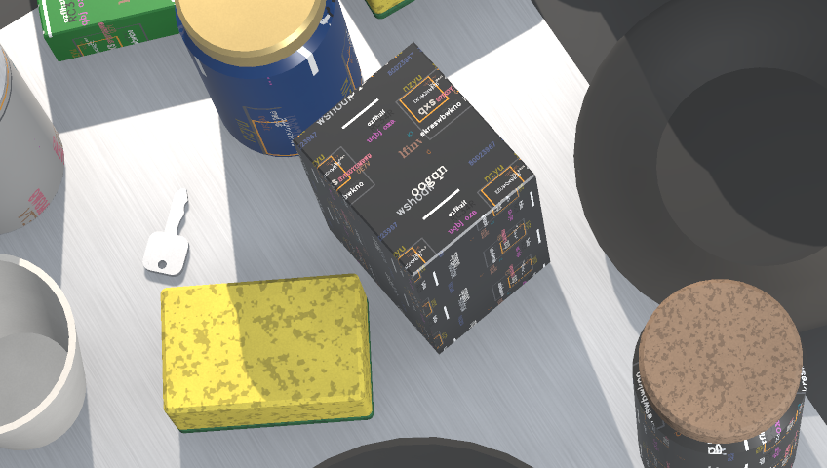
closer one? the jar @ x=719, y=380 / the key @ x=169, y=242 -> the jar
For this image, is the box @ x=426, y=197 less than 180 centimeters away from the camera? Return a boolean. -> true
Work out how far the sponge @ x=266, y=353 is from the jar @ x=719, y=380. -> 22.1 centimeters
How far does the sponge @ x=266, y=353 lie from the point of view of this shot? -> 119.7 centimeters
Checking: how far is the surface at x=226, y=400 from my camera right now? -> 119.3 centimeters
From where this photo was taken, how far away is the surface at x=40, y=321? -> 123.0 centimeters
The surface at x=727, y=339 — depth? -> 107.2 centimeters
